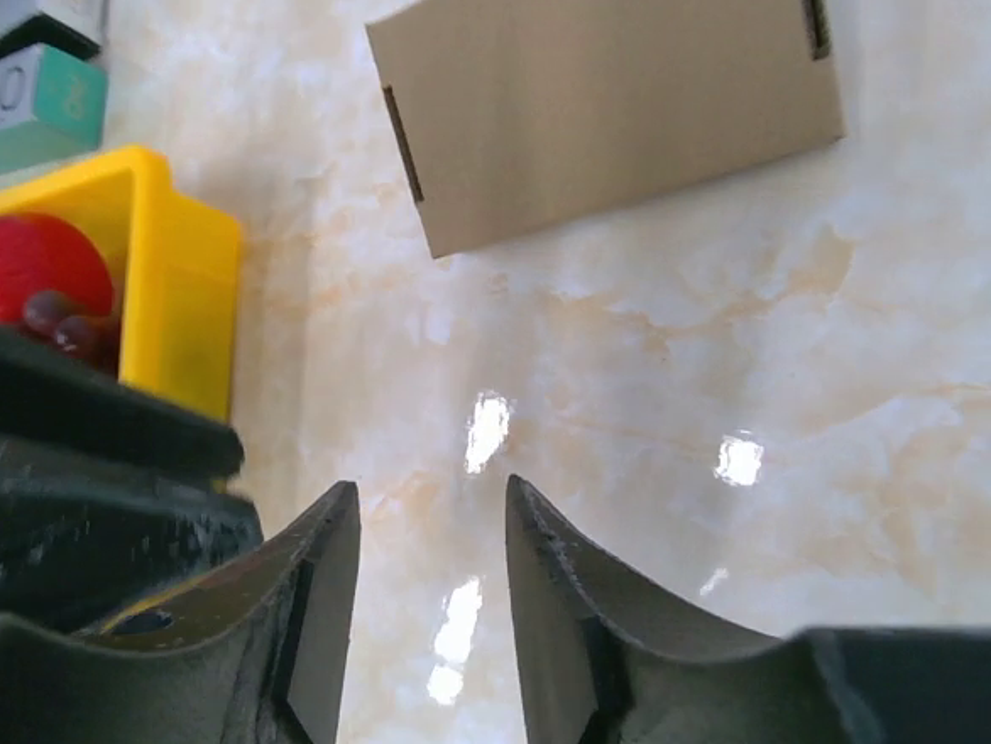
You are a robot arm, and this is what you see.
Which side of the frame should the arm head for if it wants to touch the box at column 31, row 110: left or right? Answer: Left
To spot the yellow plastic tray at column 169, row 247 near the end of an edge-to-edge sweep of the photo, should the sweep begin at the left or right edge? Answer: Right
